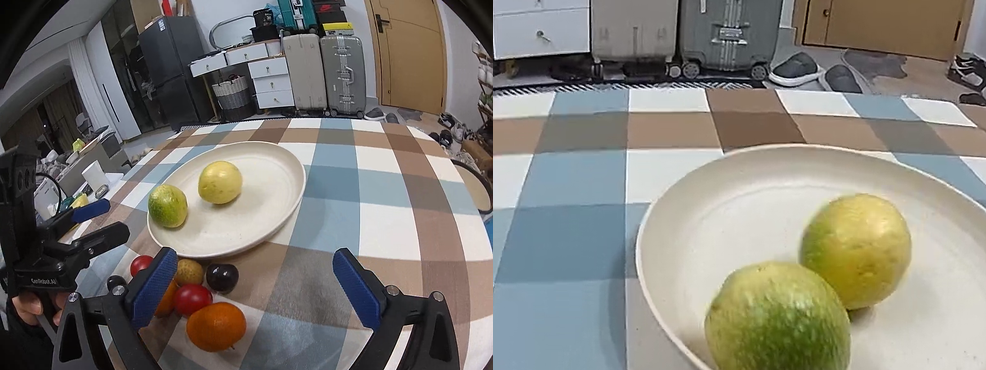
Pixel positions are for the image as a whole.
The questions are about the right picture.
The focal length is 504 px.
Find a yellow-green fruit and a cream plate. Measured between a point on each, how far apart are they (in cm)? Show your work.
Yellow-green fruit: at (856, 250), depth ≈ 23.3 cm
Cream plate: at (977, 363), depth ≈ 22.9 cm
Offset in the image plane ≈ 8.5 cm
Depth offset = 23.3 - 22.9 = 0.4 cm
Straight-line distance = √(offset in the image plane² + depth offset²) = √(8.5² + 0.4²) = 8.5 cm
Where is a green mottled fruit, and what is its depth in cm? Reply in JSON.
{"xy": [778, 332], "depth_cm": 18.5}
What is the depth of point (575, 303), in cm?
24.6
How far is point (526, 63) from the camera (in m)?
2.081
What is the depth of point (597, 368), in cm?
21.7
